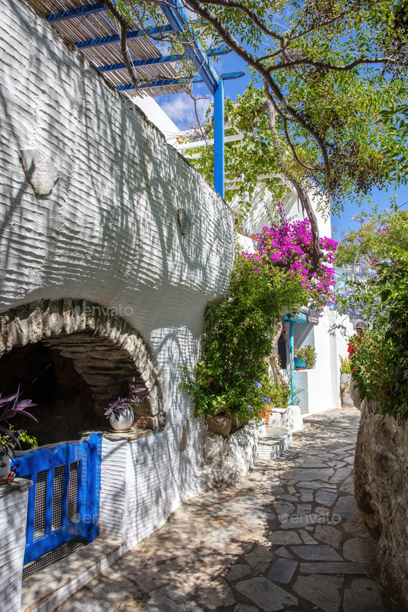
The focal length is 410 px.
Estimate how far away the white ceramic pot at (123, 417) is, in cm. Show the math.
Opposite edges: (108, 418), (133, 418)
True size ≈ 24.5 cm
Size in the image = 133 − 108 = 25 px
Depth = focal length × true size / size in the image = 410 × 24.5 / 25 = 401.8 cm
